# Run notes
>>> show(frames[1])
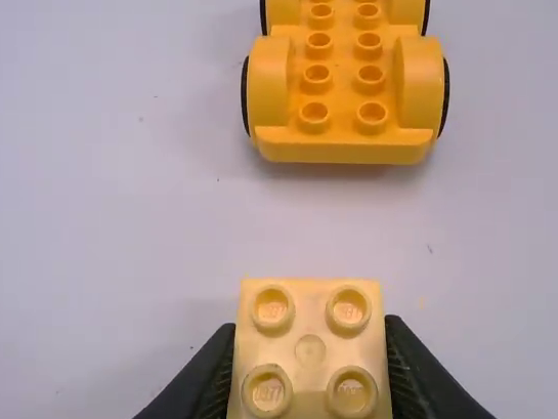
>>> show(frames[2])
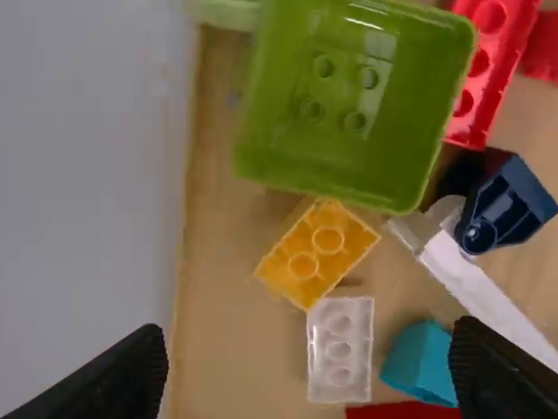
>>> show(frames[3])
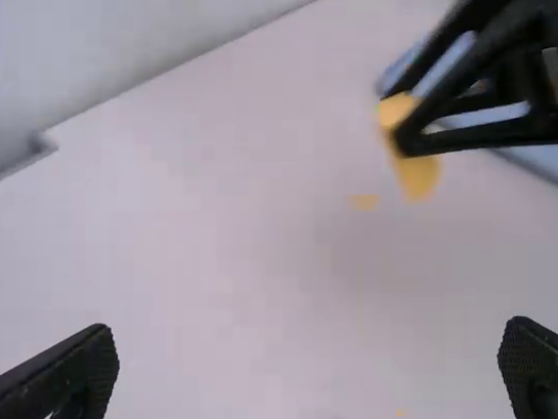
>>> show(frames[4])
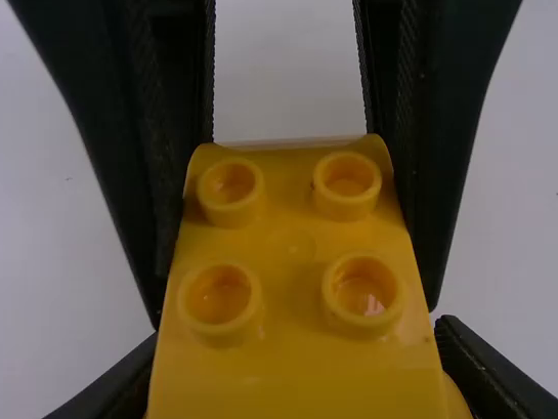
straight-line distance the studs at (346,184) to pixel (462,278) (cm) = 6.8
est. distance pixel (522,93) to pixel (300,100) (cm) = 8.7
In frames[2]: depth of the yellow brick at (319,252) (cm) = 16.8
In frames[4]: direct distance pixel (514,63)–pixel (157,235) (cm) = 16.8
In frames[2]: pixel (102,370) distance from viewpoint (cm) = 7.2
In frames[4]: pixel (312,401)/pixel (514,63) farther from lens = pixel (514,63)
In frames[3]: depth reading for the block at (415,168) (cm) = 19.6
